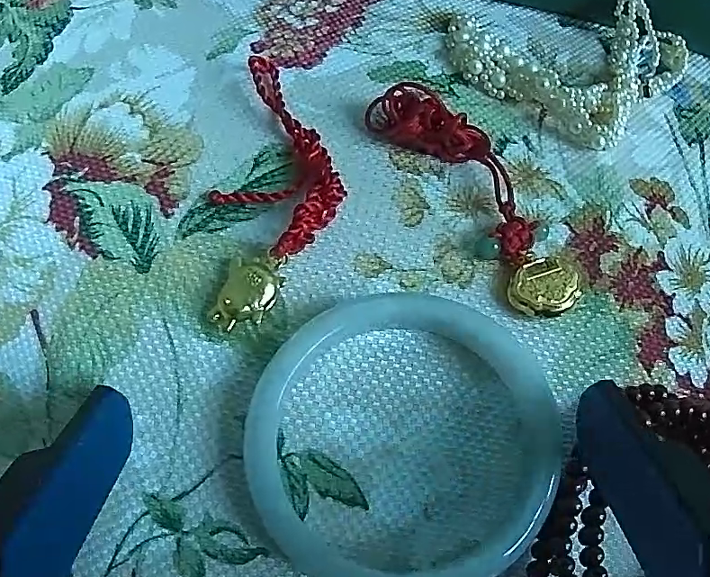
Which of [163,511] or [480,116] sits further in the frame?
[480,116]

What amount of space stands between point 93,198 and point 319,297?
0.07m

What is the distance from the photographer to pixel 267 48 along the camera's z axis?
6.45 inches

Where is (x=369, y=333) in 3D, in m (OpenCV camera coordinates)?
(0.003, 0.011, 0.129)

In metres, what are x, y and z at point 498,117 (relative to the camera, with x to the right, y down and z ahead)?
(0.045, -0.053, 0.162)

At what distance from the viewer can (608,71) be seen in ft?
0.58

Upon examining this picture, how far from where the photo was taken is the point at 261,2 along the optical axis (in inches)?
6.84

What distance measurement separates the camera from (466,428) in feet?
0.40

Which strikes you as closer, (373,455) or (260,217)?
(373,455)

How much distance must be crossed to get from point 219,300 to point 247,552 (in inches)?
2.25

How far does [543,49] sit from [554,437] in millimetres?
136

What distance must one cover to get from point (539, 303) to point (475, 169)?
45 mm

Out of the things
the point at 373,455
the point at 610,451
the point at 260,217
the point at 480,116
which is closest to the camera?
the point at 610,451

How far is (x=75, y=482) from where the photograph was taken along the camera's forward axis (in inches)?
3.39

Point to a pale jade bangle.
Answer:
(404,446)

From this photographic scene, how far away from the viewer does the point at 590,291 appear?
0.14 m

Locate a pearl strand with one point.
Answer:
(579,112)

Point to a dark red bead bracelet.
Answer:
(611, 545)

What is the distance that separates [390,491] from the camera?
115 millimetres

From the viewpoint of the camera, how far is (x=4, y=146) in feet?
0.46
